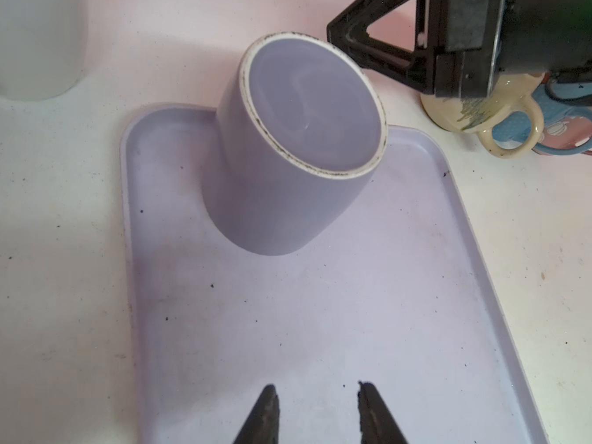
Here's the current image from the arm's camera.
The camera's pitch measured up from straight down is 31°.
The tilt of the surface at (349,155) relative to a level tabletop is 12°.
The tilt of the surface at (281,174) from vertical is 6°.
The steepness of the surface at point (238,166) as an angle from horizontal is 85°.
